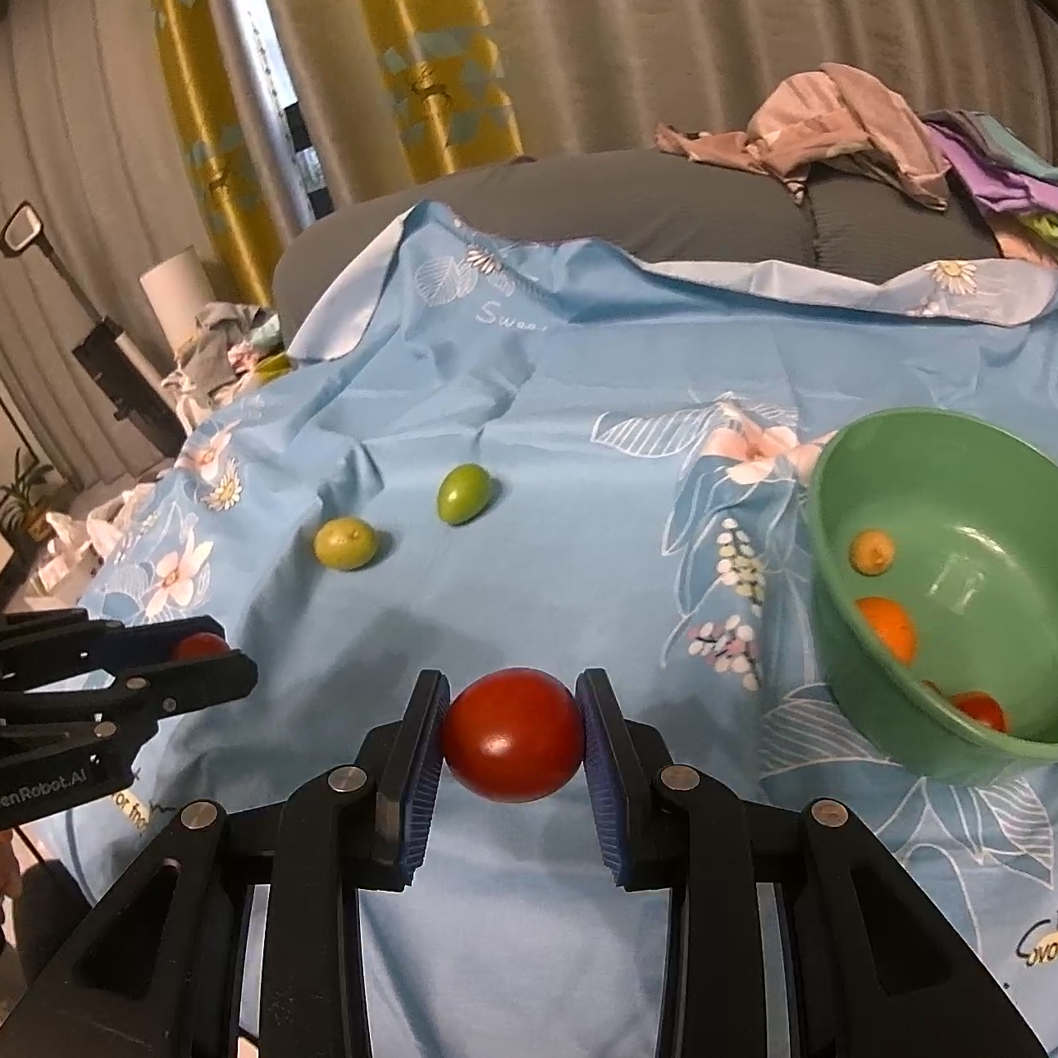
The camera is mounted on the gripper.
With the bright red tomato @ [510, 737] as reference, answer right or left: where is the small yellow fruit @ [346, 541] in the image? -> left
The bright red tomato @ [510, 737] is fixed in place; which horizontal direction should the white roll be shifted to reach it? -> right
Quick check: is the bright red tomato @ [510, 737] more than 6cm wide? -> no
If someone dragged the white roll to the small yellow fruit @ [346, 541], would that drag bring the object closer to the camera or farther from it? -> closer
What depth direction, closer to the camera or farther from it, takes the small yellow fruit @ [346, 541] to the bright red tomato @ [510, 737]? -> closer
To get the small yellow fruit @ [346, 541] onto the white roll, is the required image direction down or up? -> up
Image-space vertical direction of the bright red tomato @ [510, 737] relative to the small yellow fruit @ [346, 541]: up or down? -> down
